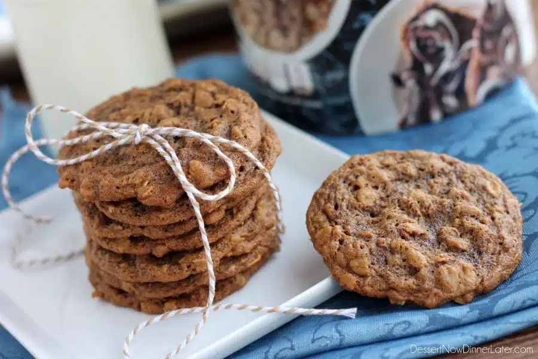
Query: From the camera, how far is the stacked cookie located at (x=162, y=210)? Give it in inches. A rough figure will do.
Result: 12 inches.
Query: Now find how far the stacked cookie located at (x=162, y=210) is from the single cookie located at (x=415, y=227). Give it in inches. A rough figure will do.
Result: 3 inches.
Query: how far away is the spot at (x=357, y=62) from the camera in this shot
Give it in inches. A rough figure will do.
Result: 15 inches.
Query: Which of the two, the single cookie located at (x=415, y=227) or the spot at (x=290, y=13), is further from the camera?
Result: The spot at (x=290, y=13).
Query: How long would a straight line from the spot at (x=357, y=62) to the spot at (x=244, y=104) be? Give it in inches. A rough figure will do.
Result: 3 inches.
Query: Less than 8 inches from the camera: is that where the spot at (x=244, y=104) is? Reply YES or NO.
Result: NO.
